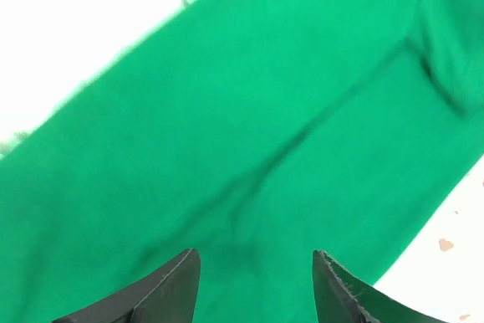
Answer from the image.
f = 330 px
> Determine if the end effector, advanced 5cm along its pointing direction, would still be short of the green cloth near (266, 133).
Yes
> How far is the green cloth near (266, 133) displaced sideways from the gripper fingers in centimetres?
right by 0.4
